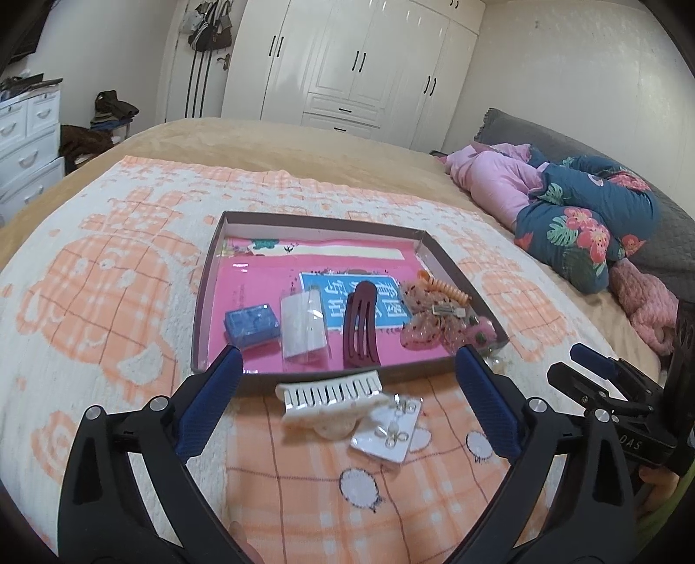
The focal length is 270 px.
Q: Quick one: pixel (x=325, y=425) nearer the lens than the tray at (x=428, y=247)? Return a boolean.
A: true
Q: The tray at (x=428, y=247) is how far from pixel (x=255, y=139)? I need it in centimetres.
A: approx 80.1 centimetres
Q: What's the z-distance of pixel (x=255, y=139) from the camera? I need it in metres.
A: Around 0.857 metres.
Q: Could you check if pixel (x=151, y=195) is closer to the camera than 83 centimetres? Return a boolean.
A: true
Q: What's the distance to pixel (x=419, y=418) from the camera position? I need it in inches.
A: I'd say 7.7 inches.
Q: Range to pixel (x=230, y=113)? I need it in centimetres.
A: About 201.2 centimetres from the camera.
